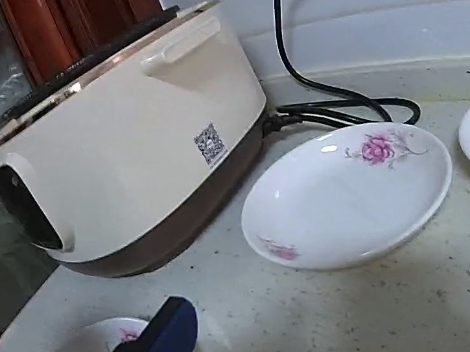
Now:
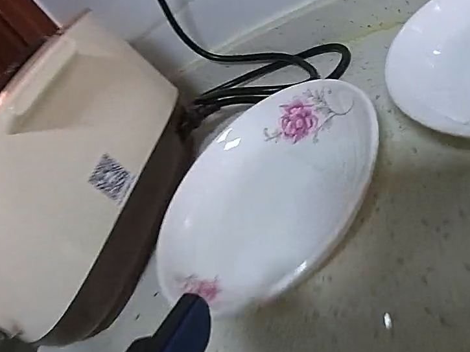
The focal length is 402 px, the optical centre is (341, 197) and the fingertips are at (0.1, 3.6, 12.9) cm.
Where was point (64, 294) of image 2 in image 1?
[137, 227]
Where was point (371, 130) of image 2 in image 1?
[446, 169]
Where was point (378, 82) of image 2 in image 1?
[446, 137]
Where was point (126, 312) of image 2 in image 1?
[177, 262]
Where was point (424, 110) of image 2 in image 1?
out of view
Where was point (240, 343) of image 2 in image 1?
[308, 298]
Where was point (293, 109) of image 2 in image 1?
[375, 140]
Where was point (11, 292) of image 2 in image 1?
[87, 208]
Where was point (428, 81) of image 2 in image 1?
out of view
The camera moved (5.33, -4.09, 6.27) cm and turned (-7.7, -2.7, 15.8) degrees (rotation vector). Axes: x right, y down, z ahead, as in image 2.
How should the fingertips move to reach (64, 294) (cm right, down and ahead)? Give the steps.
Same point in image 1: (137, 227)
Lens distortion: too large to triangulate
Estimated depth ≈ 21.1 cm
Right of the camera ≈ -18.1 cm
Down from the camera ≈ 6.3 cm
From the fingertips = (right, down, depth) - fingertips = (-18.1, 6.3, 21.1) - (0.1, 3.6, 12.9) = (-18.2, 2.7, 8.2) cm
If I closed now, would that point be between the fingertips? no
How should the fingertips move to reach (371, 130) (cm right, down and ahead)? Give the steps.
Same point in image 1: (446, 169)
Lens distortion: small
Without the rotation = (446, 169) rotated by (7.7, 2.7, -15.8) degrees = (449, 82)
Shift in x = 449 - 371 = 78 px
Pixels from centre = 449 - 341 = 108 px
Depth = (focal length * move right - pixels from centre * move ahead) / shift = (402 * 5.33 - 108 * 6.27) / 78 = (2142.66 - 677.16) / 78 = 1465.5 / 78 = 18.8 cm
Right of the camera = (x - centre x) * depth / focal length = (371 - 341) * 18.8 / 402 = 1.4 cm
Down from the camera = (y - centre y) * depth / focal length = (130 - 197) * 18.8 / 402 = -3.1 cm
From the fingertips = (right, down, depth) - fingertips = (1.4, -3.1, 18.8) - (0.1, 3.6, 12.9) = (1.3, -6.7, 5.9) cm
If I closed now, would that point be between the fingertips? no
